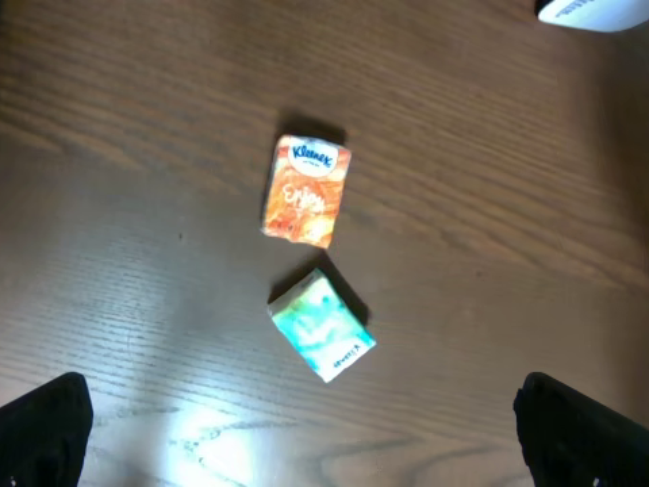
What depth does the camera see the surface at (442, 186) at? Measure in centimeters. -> 37.3 cm.
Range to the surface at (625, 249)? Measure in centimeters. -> 43.1 cm or so.
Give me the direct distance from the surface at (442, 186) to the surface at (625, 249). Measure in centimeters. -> roughly 20.4 cm
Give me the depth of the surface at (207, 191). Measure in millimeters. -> I'd estimate 326 mm.
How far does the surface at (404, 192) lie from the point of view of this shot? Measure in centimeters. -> About 36.6 cm from the camera.
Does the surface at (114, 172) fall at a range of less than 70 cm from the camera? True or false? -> True
